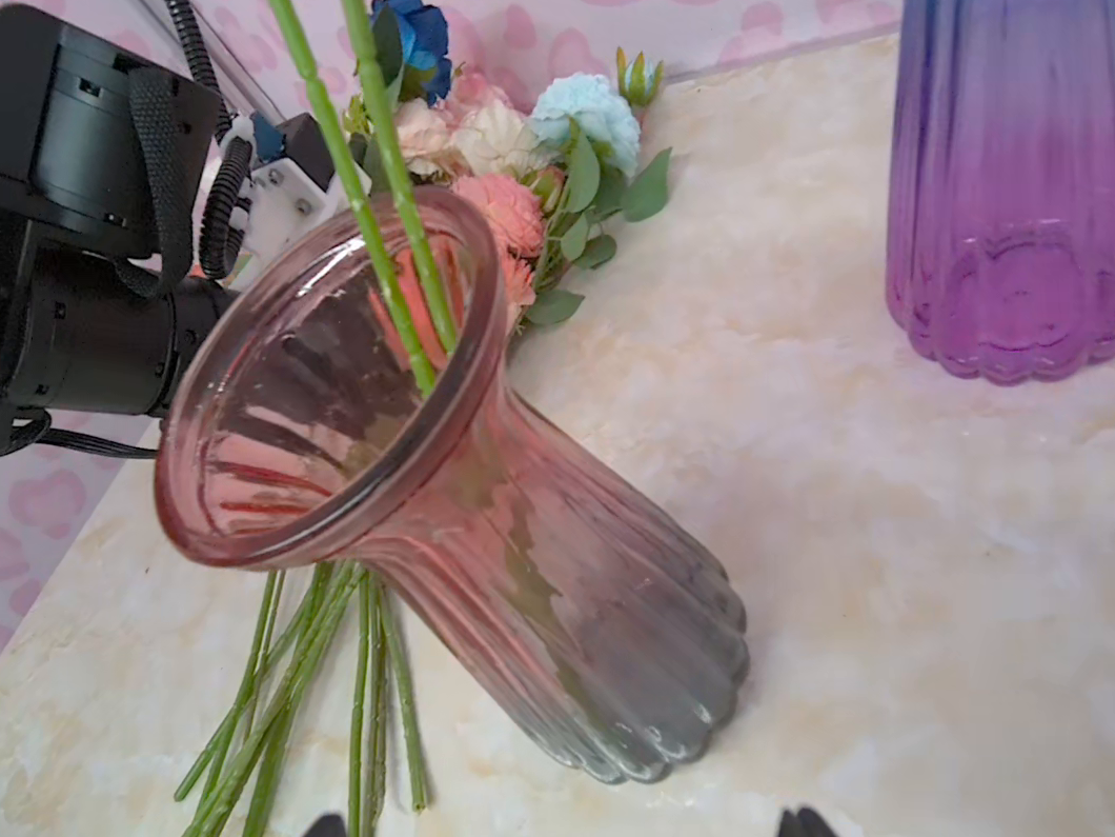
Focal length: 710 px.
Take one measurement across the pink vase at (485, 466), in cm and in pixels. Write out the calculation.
True span ≈ 20.6 cm
Edge pixels: (223, 321), (743, 610)
Span in pixels = sqrt((743 - 223)^2 + (610 - 321)^2) = 595 px
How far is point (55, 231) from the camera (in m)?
0.241
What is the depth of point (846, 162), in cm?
41.7
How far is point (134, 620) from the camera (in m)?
0.525
